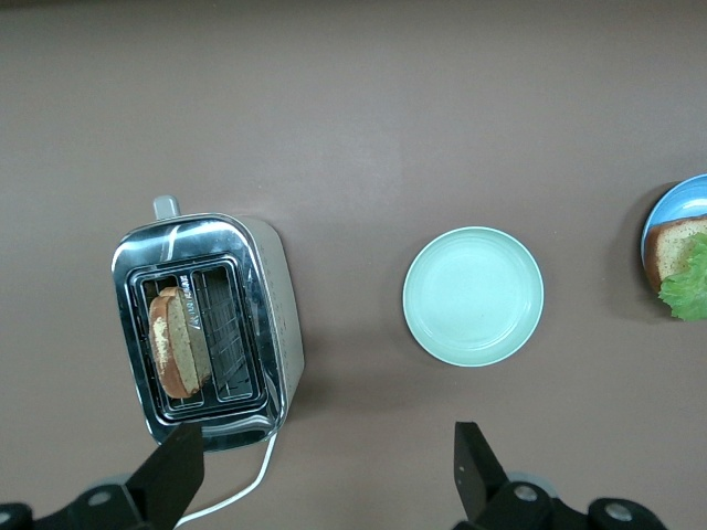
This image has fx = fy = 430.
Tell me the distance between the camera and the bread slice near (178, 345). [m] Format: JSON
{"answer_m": 0.404}
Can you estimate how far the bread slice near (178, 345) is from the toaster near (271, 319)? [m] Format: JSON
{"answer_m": 0.091}
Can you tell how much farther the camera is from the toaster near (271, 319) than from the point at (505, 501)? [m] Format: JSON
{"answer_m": 0.340}
